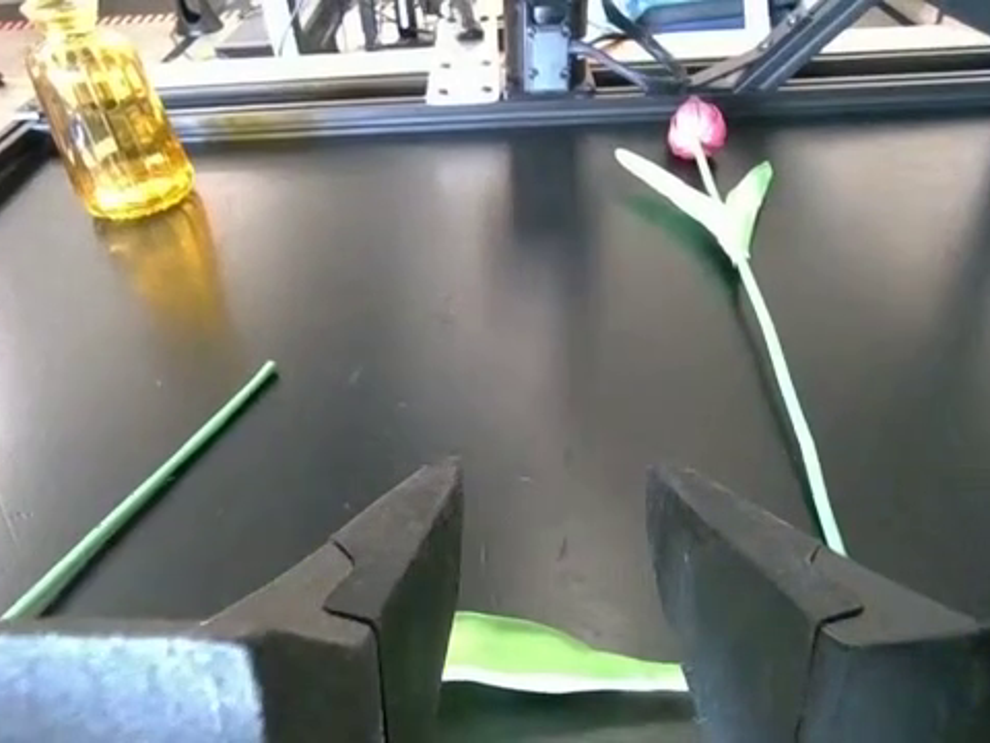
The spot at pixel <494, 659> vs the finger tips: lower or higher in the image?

lower

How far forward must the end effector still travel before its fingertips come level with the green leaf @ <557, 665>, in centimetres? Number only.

3.8

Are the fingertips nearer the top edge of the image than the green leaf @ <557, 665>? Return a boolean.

true

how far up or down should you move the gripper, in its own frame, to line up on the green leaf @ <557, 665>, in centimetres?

down: 7.2

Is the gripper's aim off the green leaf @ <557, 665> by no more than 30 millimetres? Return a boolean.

false

